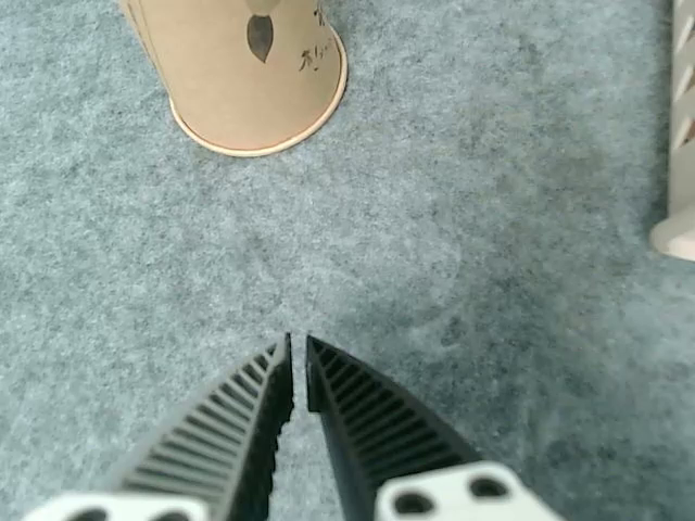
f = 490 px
The spot at pixel [641, 47] lies at roughly 150 mm from the camera.
The z-distance from the camera to the spot at pixel [340, 132] is 154 mm.
The spot at pixel [595, 22] lies at roughly 154 mm from the camera.
The distance from the camera to the spot at pixel [685, 35] is 143 mm.
Measured from the camera, the spot at pixel [559, 67] is 151 mm away.
